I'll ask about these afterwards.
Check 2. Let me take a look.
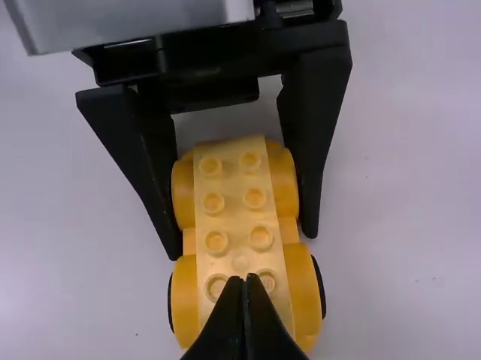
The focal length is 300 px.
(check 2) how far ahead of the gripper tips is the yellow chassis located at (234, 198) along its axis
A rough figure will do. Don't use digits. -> Three centimetres.
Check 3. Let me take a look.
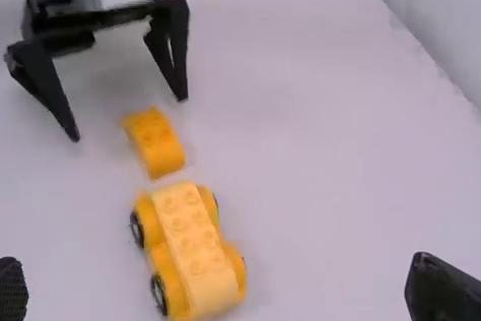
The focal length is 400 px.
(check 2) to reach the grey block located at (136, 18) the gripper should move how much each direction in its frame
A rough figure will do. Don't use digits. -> Two centimetres left / eight centimetres up / one centimetre back.
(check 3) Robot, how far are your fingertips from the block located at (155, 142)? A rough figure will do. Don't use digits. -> Twenty-three centimetres.
